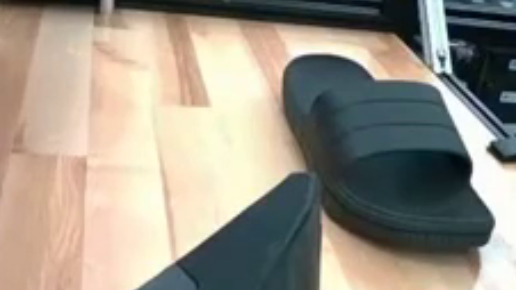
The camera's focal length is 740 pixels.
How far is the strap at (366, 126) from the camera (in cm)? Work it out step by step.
Real size ~ 9.5 cm
Opposite edges: (311, 125), (455, 130)
Size in pixels = sqrt((455 - 311)**2 + (130 - 125)**2) = 144 px
Distance = focal length * real size / size in pixels = 740 * 9.5 / 144 = 48.8 cm
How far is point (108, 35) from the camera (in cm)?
66.9
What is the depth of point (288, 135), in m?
0.554
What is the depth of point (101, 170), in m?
0.457
